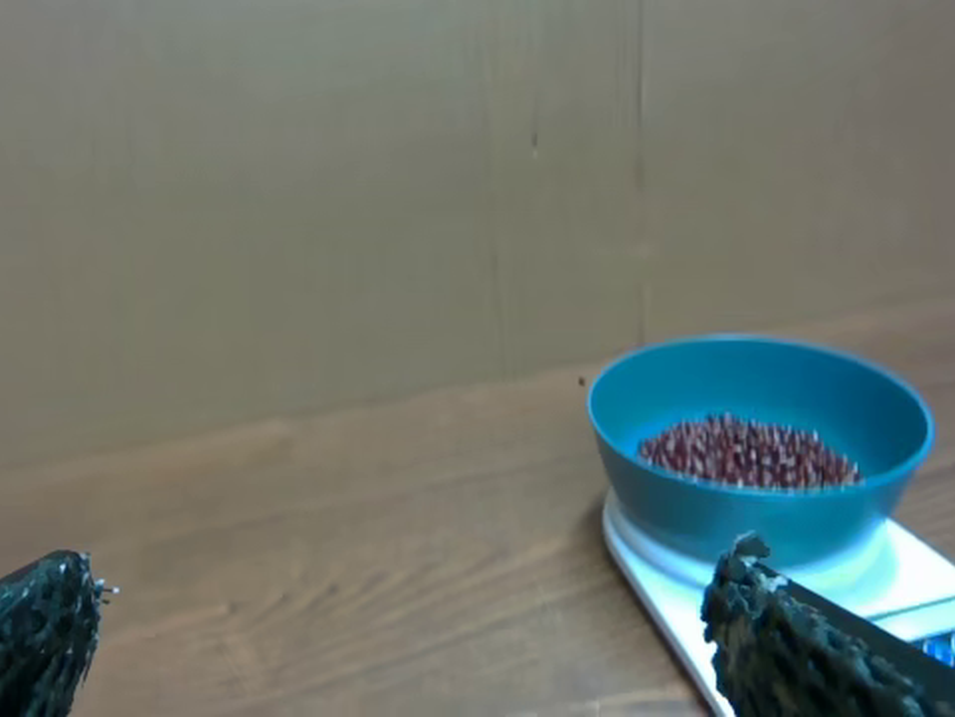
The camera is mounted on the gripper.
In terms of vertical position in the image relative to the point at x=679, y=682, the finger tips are further up.
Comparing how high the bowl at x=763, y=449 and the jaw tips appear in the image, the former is higher.
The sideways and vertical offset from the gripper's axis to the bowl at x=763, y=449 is 21 centimeters to the right and 15 centimeters down.
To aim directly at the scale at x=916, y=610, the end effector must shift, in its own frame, down.
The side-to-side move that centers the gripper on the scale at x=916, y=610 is 24 centimeters to the right.
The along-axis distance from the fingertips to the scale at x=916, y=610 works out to 15 centimeters.
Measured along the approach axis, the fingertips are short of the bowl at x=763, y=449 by 25 centimeters.
